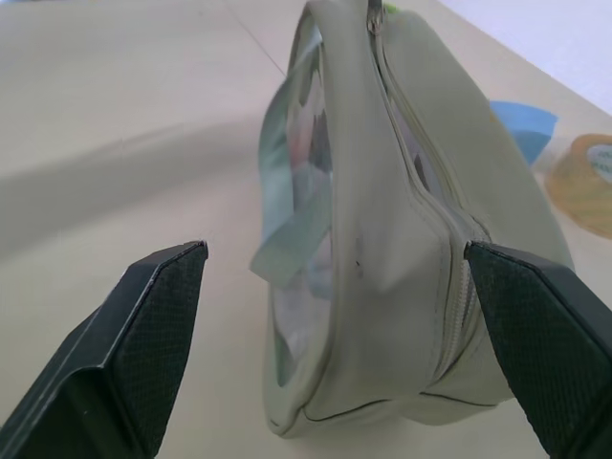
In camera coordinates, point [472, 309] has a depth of 10.3 cm.
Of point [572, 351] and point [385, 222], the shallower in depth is point [572, 351].
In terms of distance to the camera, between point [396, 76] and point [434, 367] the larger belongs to point [396, 76].
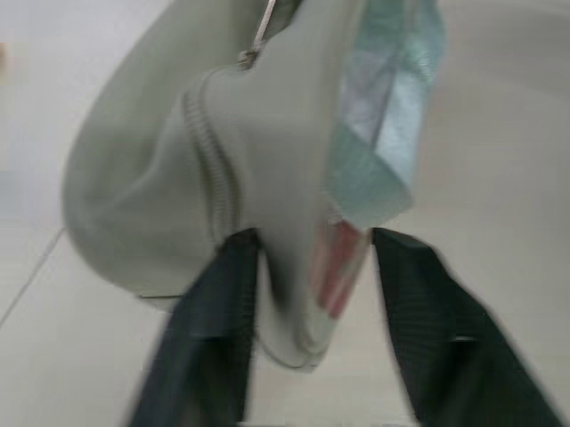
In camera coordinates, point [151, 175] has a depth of 10.1 cm.
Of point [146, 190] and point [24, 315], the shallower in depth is point [146, 190].
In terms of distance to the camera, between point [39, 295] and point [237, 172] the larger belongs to point [39, 295].
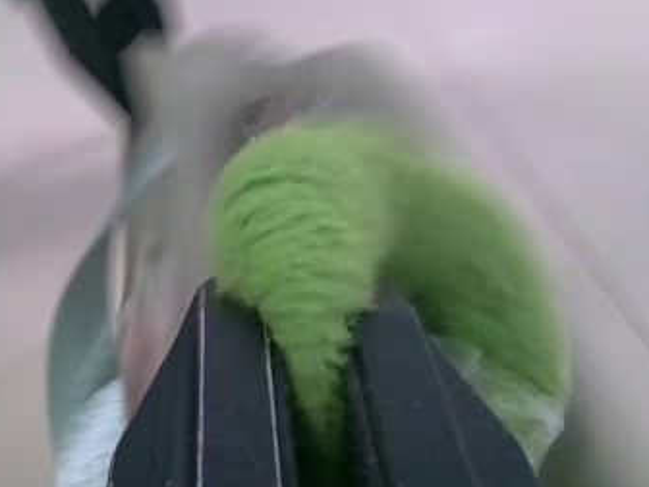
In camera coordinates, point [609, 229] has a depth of 38.6 cm.
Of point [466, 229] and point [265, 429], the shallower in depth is point [265, 429].
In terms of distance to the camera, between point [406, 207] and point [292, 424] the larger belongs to point [406, 207].
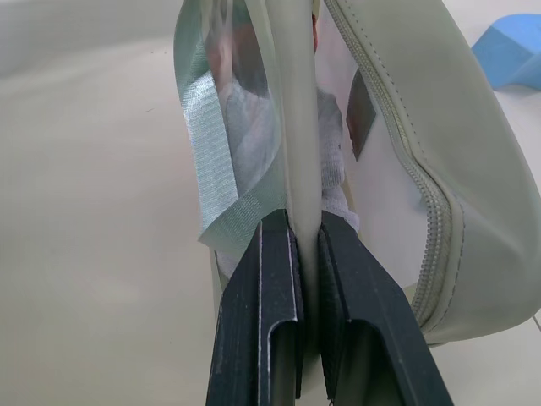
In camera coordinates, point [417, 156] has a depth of 9.1 cm.
